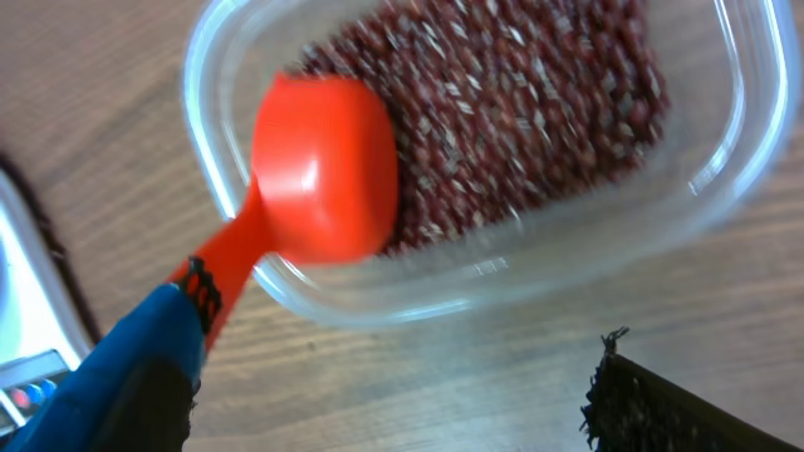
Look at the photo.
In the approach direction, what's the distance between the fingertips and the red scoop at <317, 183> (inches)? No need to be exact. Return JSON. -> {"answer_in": 2}
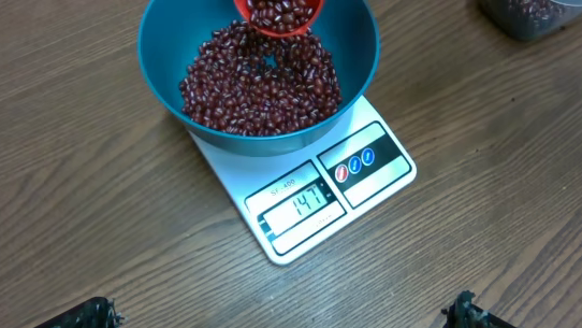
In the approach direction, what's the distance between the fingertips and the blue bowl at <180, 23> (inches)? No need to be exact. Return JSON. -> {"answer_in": 9}
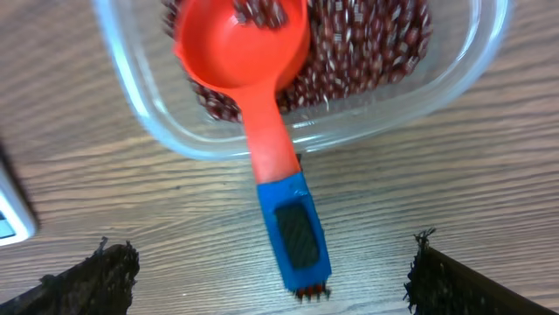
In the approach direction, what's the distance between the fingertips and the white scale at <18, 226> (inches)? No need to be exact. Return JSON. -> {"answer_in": 5}
